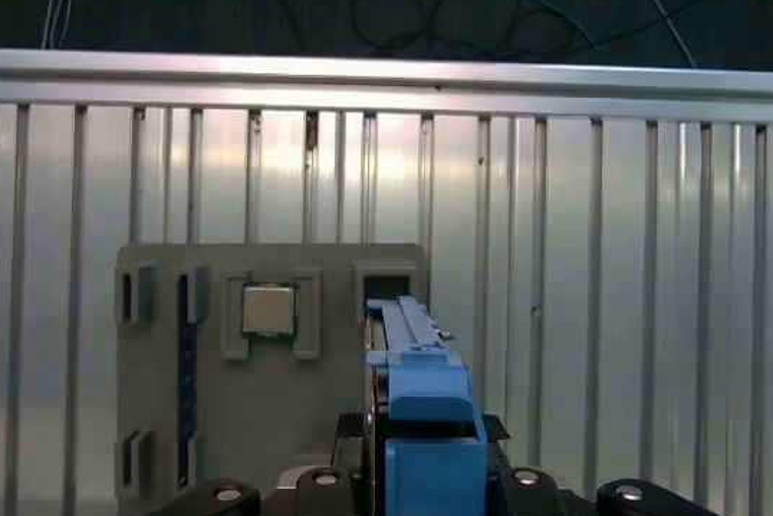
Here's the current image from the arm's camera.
Prompt: Suppose a fan blew on the small square chip at x=267, y=309 from the side that faces away from the centre of the picture. Which way would it get pushed, right or left?
Response: Right.

Prompt: Sorting items by how far they are from the camera, farthest first, does the small square chip at x=267, y=309 come after the disk?
Response: No.

Prompt: If I poke the left side of the small square chip at x=267, y=309, as seen in the image, does it move closer to the disk?
Response: Yes.

Prompt: Would the small square chip at x=267, y=309 need a longer hook than the disk to pull it in to the camera?
Response: Yes.

